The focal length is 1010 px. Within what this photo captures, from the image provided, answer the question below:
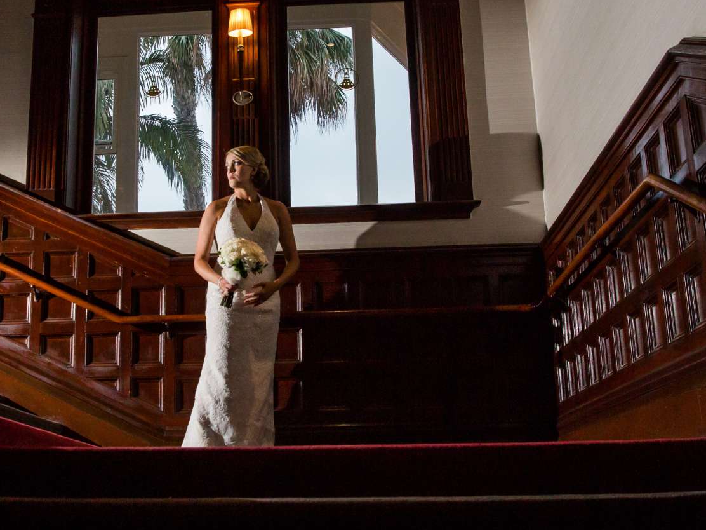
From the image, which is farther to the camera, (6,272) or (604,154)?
(6,272)

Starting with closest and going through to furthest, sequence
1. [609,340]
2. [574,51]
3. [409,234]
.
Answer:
1. [609,340]
2. [574,51]
3. [409,234]

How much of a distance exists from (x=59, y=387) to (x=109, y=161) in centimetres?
1142

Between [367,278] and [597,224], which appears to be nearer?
[597,224]

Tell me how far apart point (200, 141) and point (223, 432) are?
15.6 metres

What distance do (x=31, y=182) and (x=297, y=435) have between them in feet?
8.53

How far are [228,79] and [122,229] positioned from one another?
1318 millimetres

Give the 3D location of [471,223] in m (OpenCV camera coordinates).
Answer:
(0.79, -0.28, 6.87)

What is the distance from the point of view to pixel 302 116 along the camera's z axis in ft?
63.3

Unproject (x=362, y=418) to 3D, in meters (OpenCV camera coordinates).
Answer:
(0.05, 0.95, 6.32)

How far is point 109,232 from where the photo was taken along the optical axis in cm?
651

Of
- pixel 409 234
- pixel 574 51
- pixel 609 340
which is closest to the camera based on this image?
pixel 609 340

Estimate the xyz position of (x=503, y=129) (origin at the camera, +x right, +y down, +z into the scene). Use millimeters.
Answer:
(1028, -930, 7025)

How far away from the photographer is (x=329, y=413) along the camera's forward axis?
20.8ft

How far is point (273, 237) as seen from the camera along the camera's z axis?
4998mm

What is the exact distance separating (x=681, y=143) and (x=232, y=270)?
2031 mm

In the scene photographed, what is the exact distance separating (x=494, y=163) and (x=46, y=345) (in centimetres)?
322

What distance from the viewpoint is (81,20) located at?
737 cm

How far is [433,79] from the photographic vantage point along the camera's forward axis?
713 centimetres

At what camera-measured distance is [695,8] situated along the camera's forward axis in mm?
3802

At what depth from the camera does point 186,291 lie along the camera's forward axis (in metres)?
6.51

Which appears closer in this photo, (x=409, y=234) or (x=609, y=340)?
(x=609, y=340)

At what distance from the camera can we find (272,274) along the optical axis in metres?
5.22
